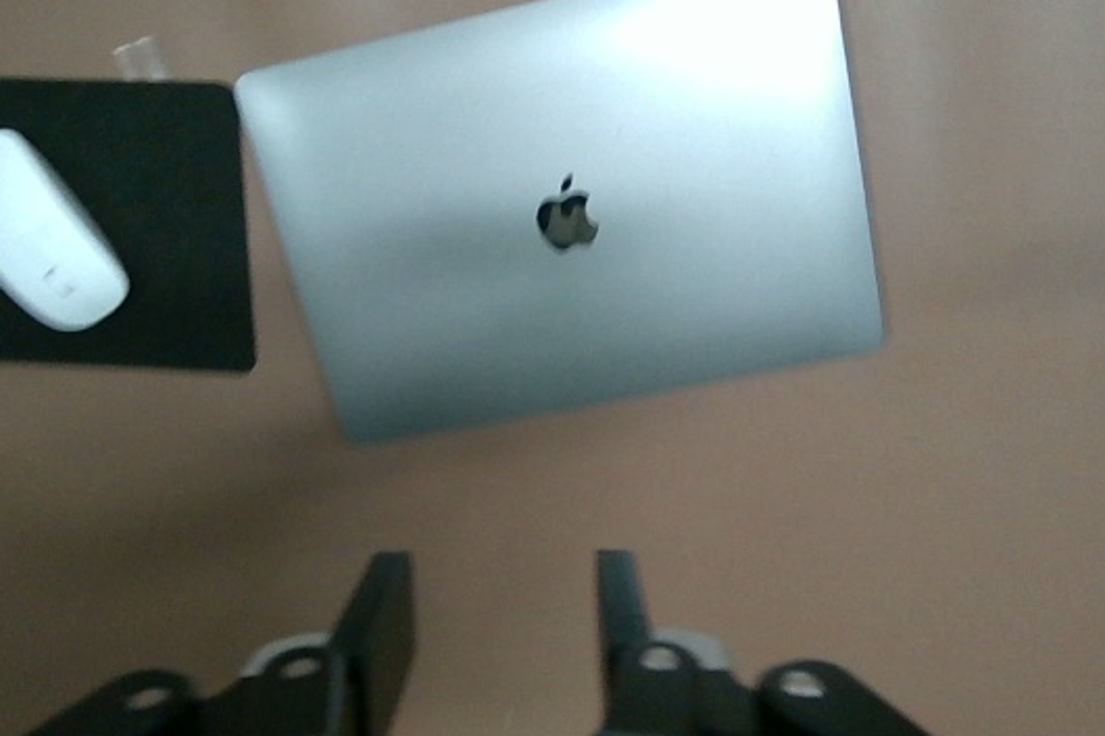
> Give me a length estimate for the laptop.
302 millimeters
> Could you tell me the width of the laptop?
210 millimeters
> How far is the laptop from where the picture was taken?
419 millimeters
